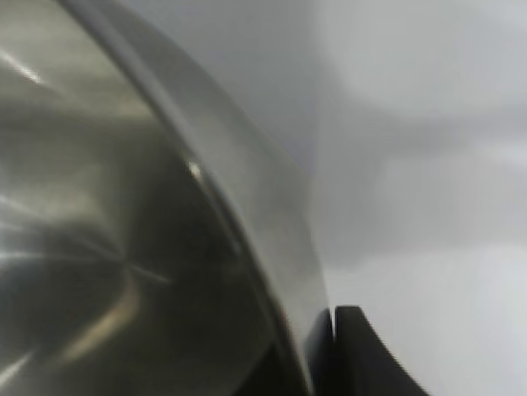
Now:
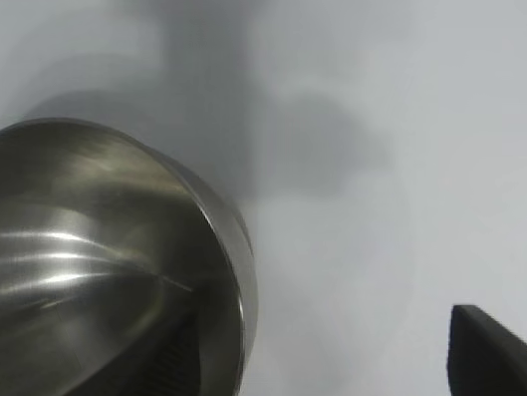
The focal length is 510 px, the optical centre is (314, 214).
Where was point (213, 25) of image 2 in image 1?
out of view
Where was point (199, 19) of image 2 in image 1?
out of view
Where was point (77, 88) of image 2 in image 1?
out of view
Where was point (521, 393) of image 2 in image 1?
on the gripper
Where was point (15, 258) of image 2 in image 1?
out of view
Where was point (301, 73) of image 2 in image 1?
out of view
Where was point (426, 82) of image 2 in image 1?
out of view
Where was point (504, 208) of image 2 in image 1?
out of view
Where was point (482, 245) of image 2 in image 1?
out of view
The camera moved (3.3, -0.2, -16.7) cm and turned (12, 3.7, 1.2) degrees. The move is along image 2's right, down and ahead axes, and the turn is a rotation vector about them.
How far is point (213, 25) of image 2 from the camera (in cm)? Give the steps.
In image 1: out of view, so can't triangulate
Depth by eye ~ 33.2 cm
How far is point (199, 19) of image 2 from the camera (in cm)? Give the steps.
In image 1: out of view, so can't triangulate
Depth by eye ~ 33.4 cm
